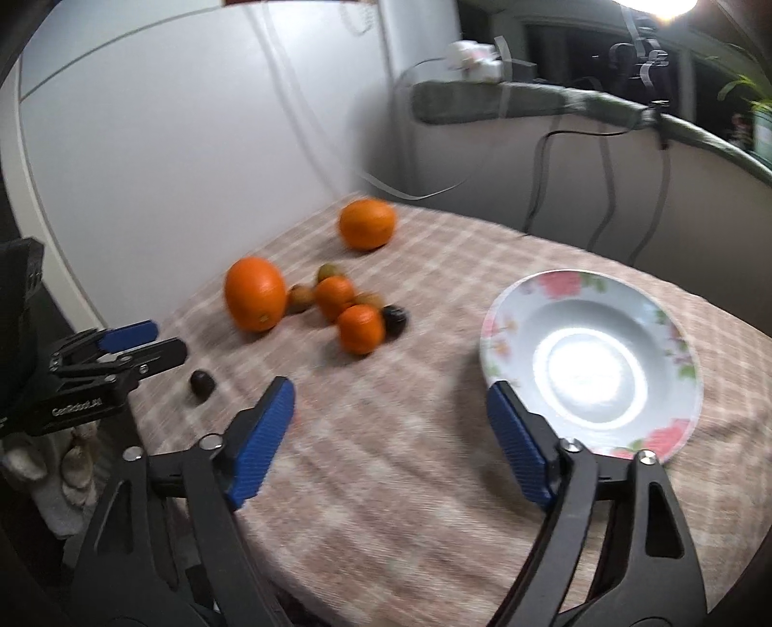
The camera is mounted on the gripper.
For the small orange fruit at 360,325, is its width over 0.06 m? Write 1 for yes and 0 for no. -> 0
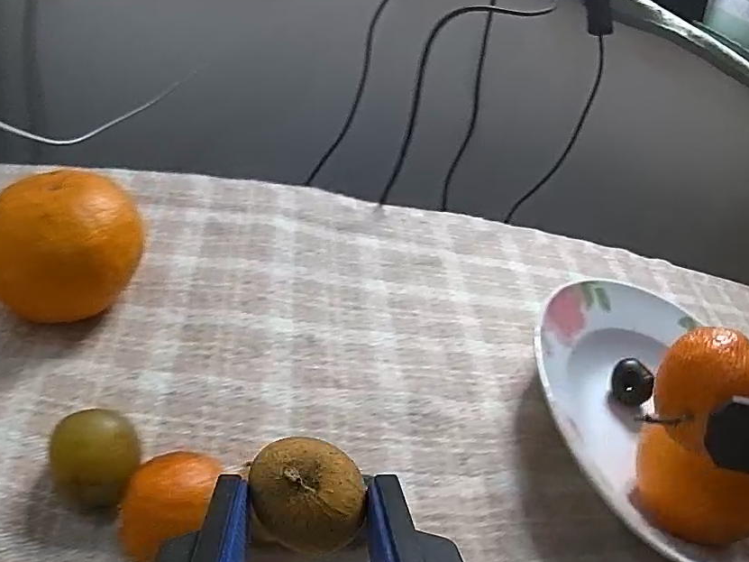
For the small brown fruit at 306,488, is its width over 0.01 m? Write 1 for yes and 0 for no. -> 1
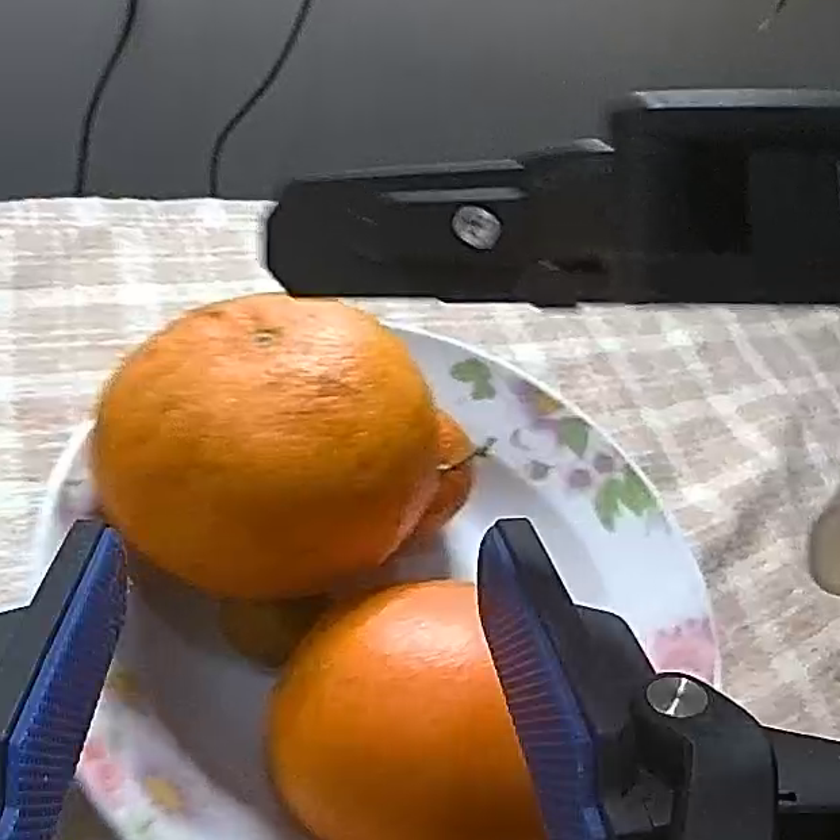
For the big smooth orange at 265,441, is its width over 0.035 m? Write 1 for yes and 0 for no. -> 1
